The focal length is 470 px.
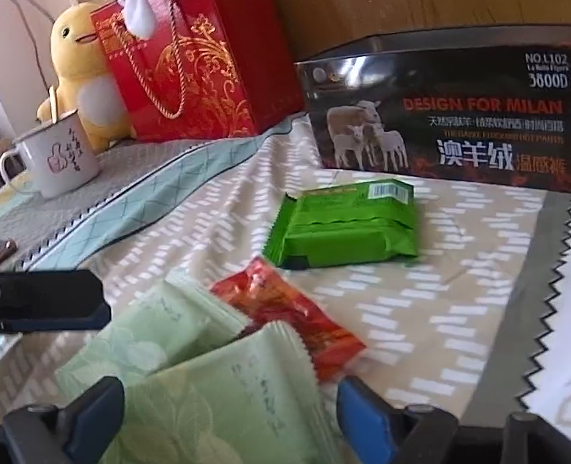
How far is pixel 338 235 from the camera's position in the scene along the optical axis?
0.764 feet

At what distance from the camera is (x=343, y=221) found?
9.44 inches

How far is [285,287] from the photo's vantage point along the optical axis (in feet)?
0.670

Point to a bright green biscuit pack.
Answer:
(343, 235)

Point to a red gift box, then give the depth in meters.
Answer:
(195, 51), 0.479 meters

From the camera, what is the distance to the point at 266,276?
21.2 centimetres

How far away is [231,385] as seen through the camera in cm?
13.9

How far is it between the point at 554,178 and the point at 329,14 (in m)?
0.332

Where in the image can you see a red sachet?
(292, 316)

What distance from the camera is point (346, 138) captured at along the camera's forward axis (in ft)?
1.069

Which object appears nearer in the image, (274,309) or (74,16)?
(274,309)

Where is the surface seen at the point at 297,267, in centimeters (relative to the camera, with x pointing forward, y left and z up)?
(24.2, -0.6, -1.8)

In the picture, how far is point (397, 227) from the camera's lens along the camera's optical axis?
9.01 inches

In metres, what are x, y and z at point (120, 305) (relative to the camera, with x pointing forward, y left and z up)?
(0.265, 0.095, -0.042)

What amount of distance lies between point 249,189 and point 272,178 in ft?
0.066

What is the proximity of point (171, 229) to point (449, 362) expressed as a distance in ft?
0.746

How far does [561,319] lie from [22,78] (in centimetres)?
91.7

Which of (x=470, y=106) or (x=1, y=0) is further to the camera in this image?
(x=1, y=0)

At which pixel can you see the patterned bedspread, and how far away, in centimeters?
(434, 270), 21.3 centimeters

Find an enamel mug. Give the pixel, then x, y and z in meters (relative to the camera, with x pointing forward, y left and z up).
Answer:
(57, 154), at (0.499, 0.256, 0.092)

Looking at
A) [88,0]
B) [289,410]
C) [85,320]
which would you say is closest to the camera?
[289,410]

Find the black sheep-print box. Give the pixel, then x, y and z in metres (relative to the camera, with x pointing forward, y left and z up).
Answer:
(459, 109), at (0.262, -0.102, 0.071)

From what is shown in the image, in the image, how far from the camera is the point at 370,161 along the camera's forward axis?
32.4 centimetres
